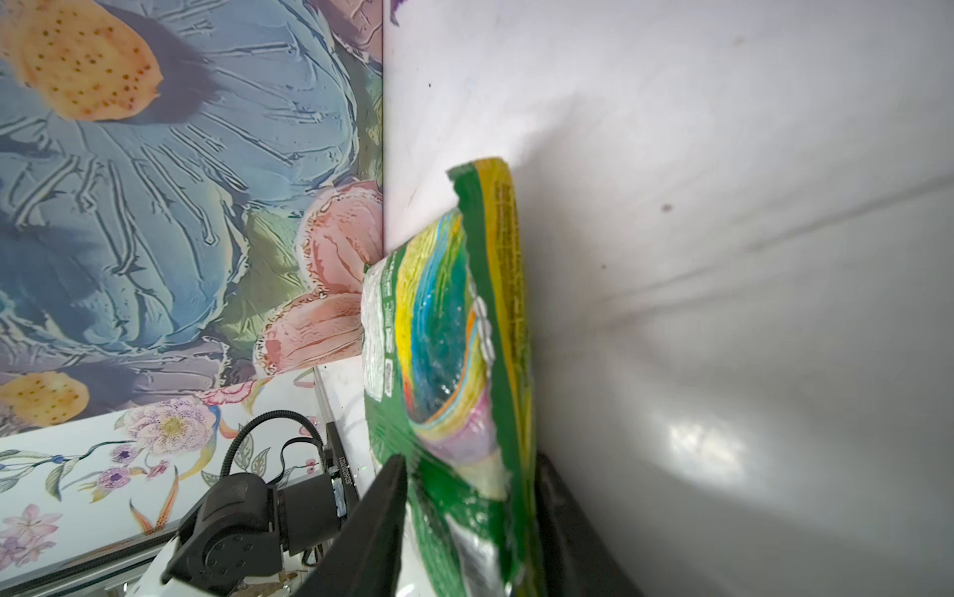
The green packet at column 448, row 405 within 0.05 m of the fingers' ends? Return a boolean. True
